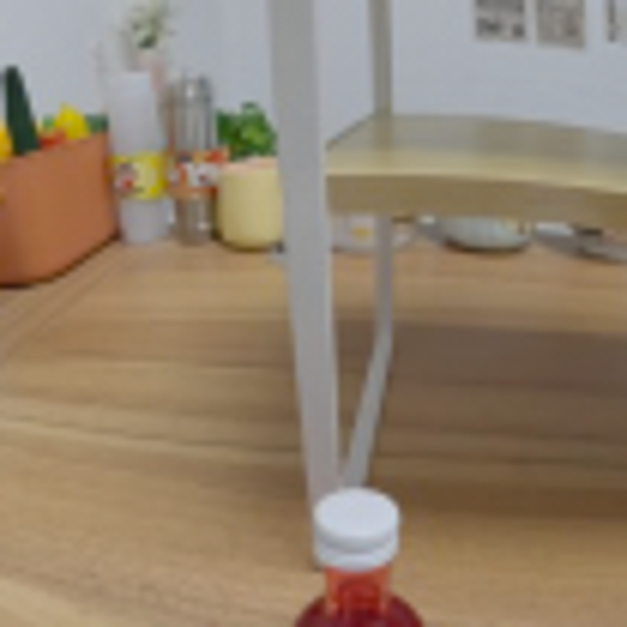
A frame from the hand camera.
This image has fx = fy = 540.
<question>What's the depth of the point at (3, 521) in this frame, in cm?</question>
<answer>23.0 centimeters</answer>
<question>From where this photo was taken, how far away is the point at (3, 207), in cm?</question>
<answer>50.2 centimeters</answer>
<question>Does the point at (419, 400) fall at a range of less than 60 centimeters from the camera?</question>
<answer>yes</answer>
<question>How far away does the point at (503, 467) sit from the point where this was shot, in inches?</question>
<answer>9.8 inches</answer>
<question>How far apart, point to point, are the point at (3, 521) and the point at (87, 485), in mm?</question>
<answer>54 millimeters</answer>
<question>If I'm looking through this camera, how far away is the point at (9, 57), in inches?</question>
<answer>33.2 inches</answer>
